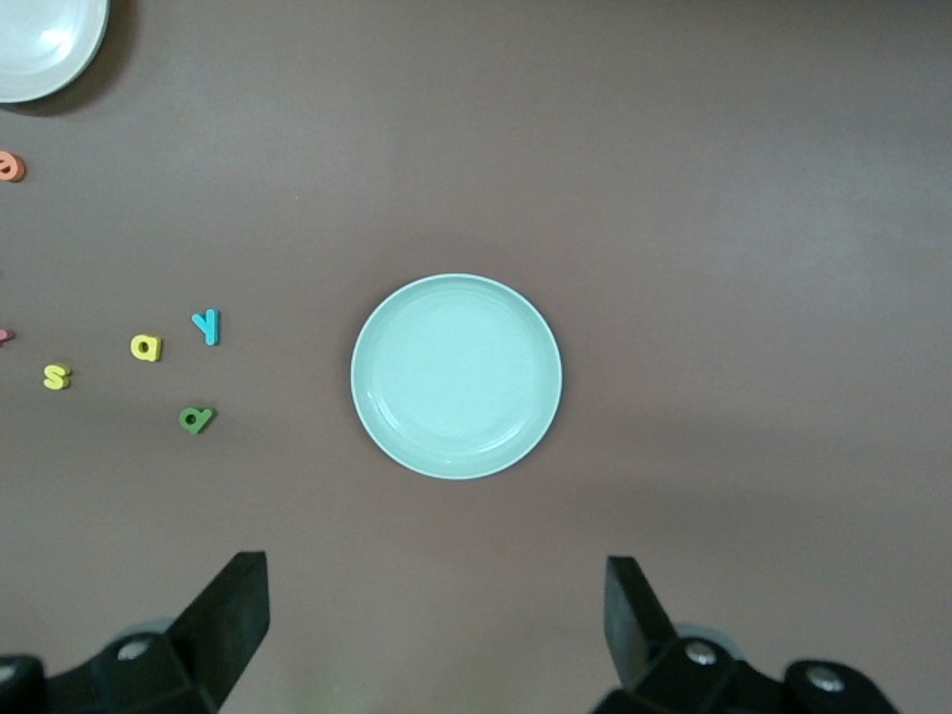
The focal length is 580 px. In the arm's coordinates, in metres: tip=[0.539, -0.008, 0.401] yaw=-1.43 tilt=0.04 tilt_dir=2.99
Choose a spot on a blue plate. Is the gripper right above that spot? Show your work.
Blue plate: at (457, 365)
Spot straight below the gripper: (469, 356)
Gap right in the image ≈ -0.011 m
Gap up in the image ≈ -0.009 m
Image right, in the arm's axes = (cos(yaw), sin(yaw)) = (cos(-1.43), sin(-1.43)) = (0.140, -0.990)
Image up, in the arm's axes = (-sin(yaw), cos(yaw)) = (0.990, 0.140)
Move = gap right × image right + gap up × image up = -0.011 × (0.140, -0.990) + (-0.009) × (0.990, 0.140) = (-0.010, 0.010) m
Goal = tip + move = (0.539, -0.008) + (-0.010, 0.010) = (0.529, 0.002) m
Distance to move = √((-0.010)² + 0.010²) = 0.014 m
Lined up (within 0.02 m)? 0.014 < 0.02, so yes
